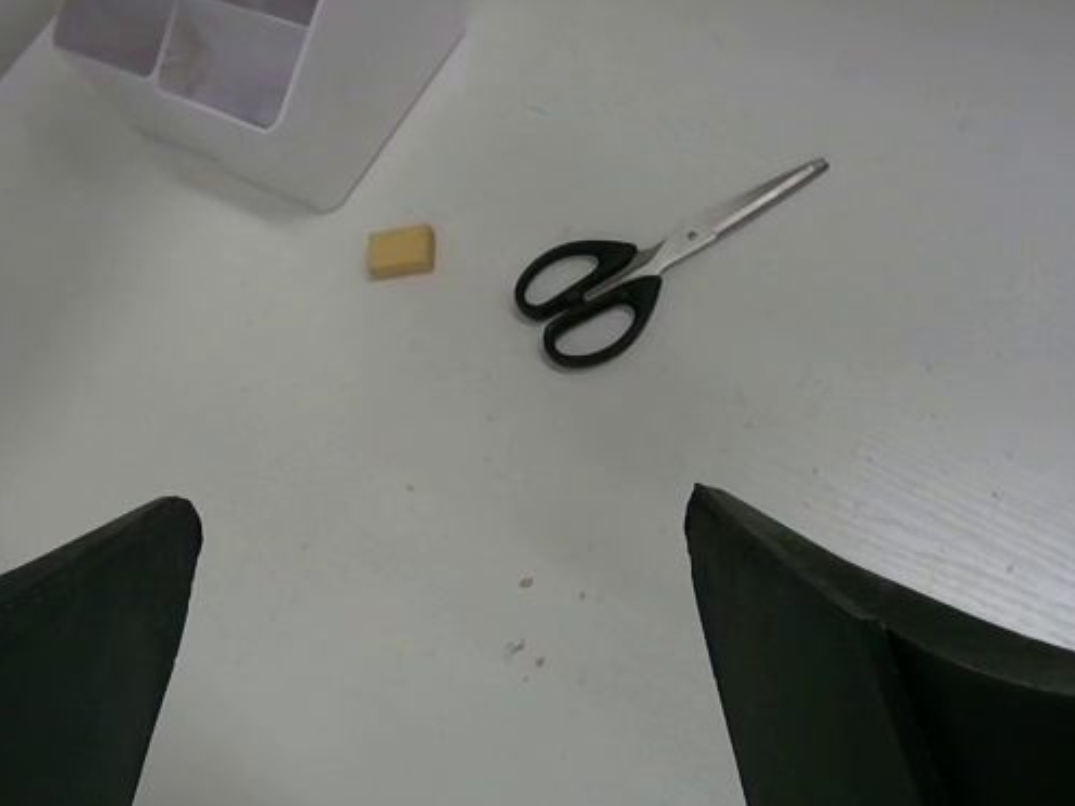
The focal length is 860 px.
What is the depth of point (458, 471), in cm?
38.8
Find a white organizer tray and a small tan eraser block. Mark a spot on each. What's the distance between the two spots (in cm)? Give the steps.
White organizer tray: pixel (285, 66), depth ≈ 43.9 cm
Small tan eraser block: pixel (402, 254), depth ≈ 43.2 cm
Difference in the image plane ≈ 11.6 cm
Depth difference = 43.9 − 43.2 = 0.7 cm
Distance = √(difference in the image plane² + depth difference²) = √(11.6² + 0.7²) = 11.6 cm
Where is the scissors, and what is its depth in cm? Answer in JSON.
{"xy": [627, 278], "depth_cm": 40.0}
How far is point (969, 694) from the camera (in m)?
0.065
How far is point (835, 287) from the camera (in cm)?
37.2
